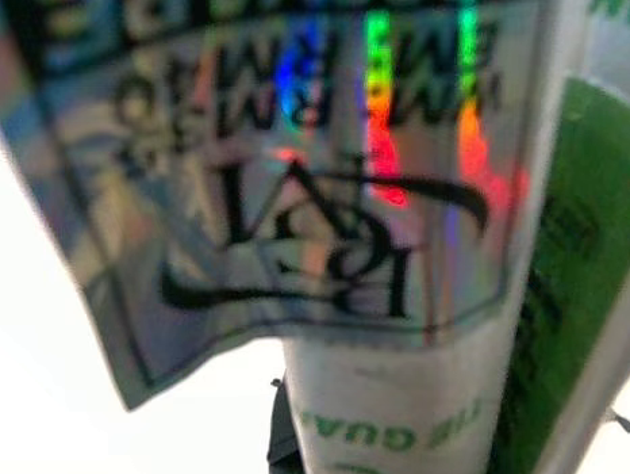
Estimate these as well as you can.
Quick one: the spot at pixel (596, 424) nearer the lens than the spot at pixel (625, 125)?
(A) No
(B) Yes
-> A
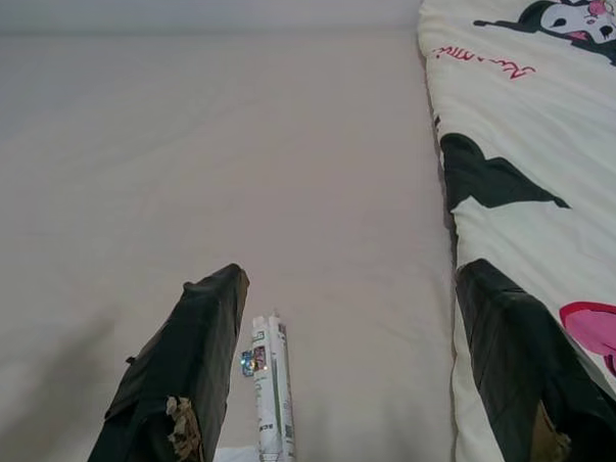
Quick one: the spot at pixel (453, 32) nearer the lens than the spot at pixel (384, 408)?
(A) Yes
(B) No
-> B
